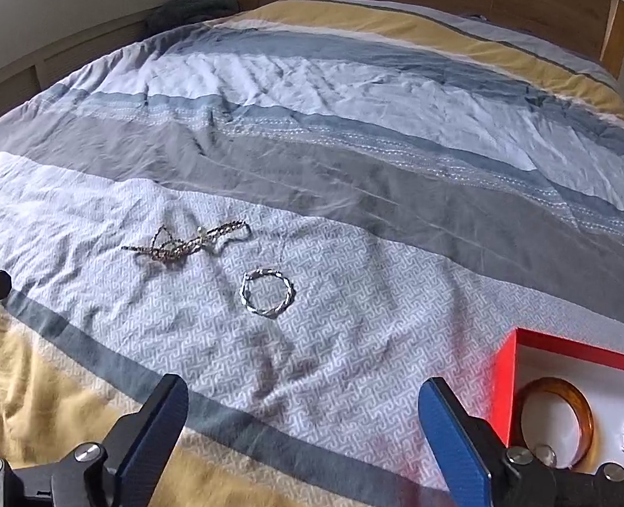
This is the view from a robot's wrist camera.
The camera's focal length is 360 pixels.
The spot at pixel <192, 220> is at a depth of 325 millimetres.
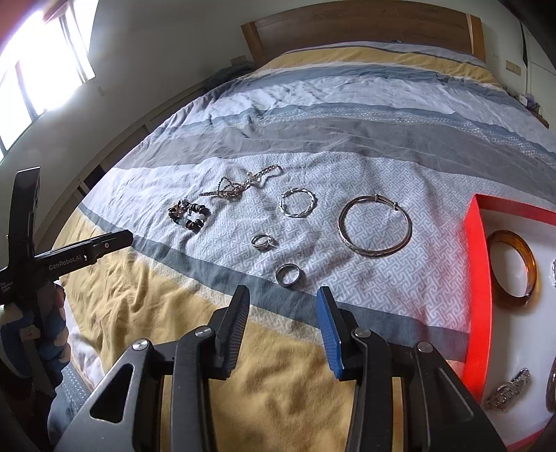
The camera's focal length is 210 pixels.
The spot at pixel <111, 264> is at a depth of 261 millimetres.
